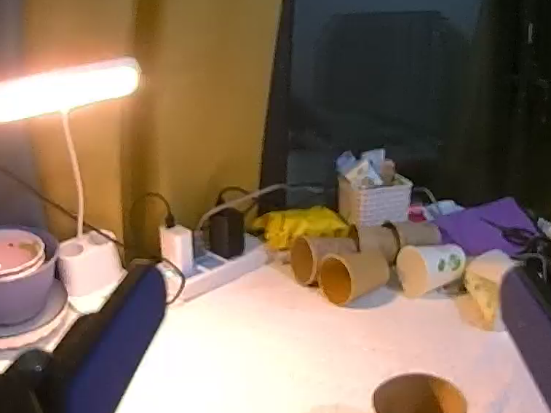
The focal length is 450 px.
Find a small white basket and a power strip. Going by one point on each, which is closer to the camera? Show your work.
Small white basket: pixel (363, 205), depth ≈ 69.3 cm
Power strip: pixel (214, 271), depth ≈ 58.8 cm
Depths: 58.8 < 69.3
Closer to the camera: power strip
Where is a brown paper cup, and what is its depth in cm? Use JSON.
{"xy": [420, 409], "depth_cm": 32.2}
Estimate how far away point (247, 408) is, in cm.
36.8
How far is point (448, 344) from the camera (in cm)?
48.2
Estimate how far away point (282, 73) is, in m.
0.727
